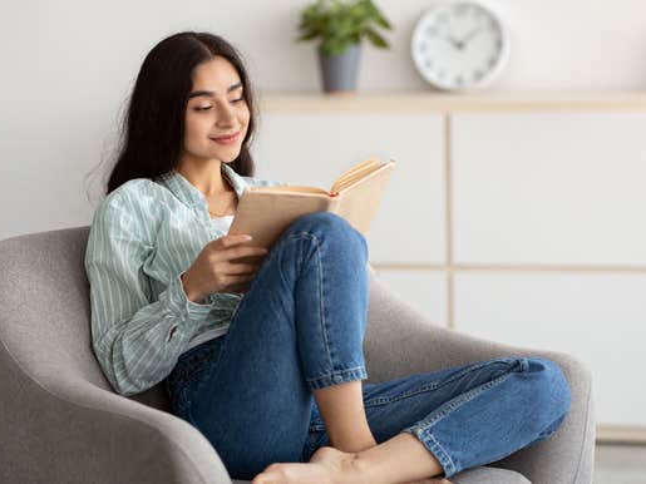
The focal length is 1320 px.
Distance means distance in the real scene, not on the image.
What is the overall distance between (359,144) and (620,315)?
2.92 feet

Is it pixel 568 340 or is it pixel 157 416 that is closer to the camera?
pixel 157 416

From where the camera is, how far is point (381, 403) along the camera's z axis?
2.34 meters

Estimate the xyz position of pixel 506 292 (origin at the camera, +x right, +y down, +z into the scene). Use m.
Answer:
(0.53, 0.15, 3.86)

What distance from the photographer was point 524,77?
412cm

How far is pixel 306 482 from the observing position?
1.98 metres

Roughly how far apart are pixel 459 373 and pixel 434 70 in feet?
6.34

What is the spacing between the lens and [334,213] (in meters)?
2.16

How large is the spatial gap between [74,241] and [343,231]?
58 cm

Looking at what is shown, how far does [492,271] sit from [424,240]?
22cm

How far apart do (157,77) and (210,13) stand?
1.84 meters

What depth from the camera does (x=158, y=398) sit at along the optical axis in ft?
7.98

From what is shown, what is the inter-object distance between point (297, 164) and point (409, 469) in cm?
192

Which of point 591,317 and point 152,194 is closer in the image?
point 152,194

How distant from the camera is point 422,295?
12.8 ft

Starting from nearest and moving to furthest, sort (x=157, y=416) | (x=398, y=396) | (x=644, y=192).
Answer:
(x=157, y=416) < (x=398, y=396) < (x=644, y=192)

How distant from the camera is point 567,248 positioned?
3808 millimetres

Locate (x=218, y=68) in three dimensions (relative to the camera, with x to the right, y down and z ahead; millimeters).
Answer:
(-193, -322, 2450)

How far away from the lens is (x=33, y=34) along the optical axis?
4327mm

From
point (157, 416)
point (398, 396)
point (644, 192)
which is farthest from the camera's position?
point (644, 192)

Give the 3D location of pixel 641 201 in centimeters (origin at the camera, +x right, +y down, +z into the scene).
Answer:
(89, -11, 376)

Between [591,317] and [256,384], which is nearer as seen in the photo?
[256,384]

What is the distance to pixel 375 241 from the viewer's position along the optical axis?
3915mm
